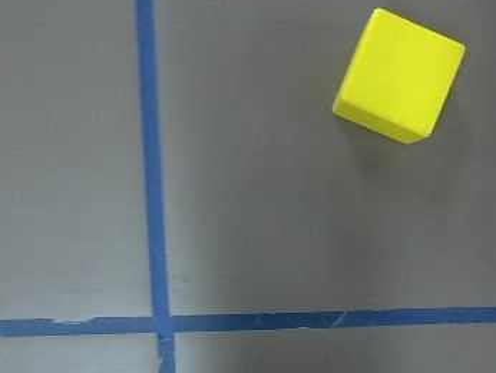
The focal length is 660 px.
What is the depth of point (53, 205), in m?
0.377
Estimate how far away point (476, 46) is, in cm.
37.8
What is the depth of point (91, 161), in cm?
37.6
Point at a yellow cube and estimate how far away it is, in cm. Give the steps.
Position in the image: (396, 83)
Edges: (353, 59), (446, 98)
Size in the image = √((446 - 353)² + (98 - 59)²) = 101 px
Actual size ≈ 5.1 cm
Distance = focal length × actual size / size in the image = 660 × 5.1 / 101 = 33.3 cm
